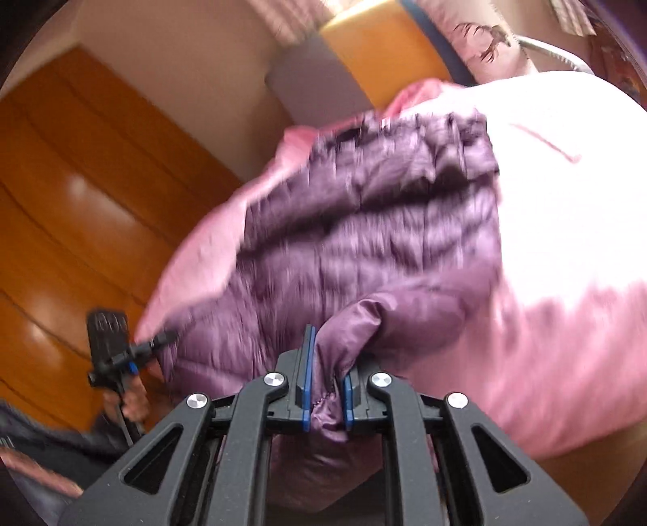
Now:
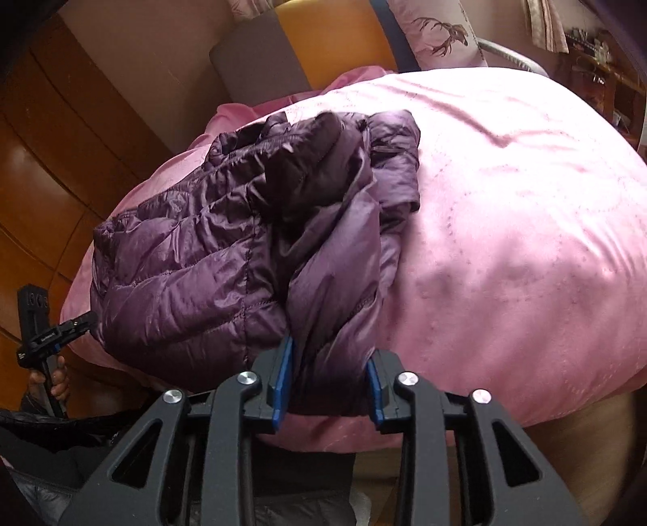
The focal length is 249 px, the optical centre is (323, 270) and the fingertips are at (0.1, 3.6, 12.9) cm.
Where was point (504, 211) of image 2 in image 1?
[585, 230]
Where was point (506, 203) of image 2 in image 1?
[586, 221]
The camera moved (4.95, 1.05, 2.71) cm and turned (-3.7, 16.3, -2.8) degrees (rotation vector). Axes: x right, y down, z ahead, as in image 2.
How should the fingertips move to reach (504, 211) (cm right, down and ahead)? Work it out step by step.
Same point in image 1: (585, 230)
Lens distortion: too large to triangulate
Depth ≈ 15.1 cm
Right of the camera ≈ 14.0 cm
Down from the camera ≈ -4.5 cm
From the fingertips = (right, down, depth) − fingertips = (14.0, -4.5, 15.1) − (0.1, 3.6, 12.9) = (13.9, -8.1, 2.2) cm
Is that point where the fingertips would close? no
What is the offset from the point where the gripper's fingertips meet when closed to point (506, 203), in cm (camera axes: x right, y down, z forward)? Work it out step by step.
Same point in image 1: (586, 221)
Lens distortion: too large to triangulate
Depth ≈ 15.4 cm
Right of the camera ≈ 14.6 cm
Down from the camera ≈ -5.4 cm
From the fingertips = (right, down, depth) − fingertips = (14.6, -5.4, 15.4) − (0.1, 3.6, 12.9) = (14.5, -9.0, 2.5) cm
Is that point where the fingertips would close? no
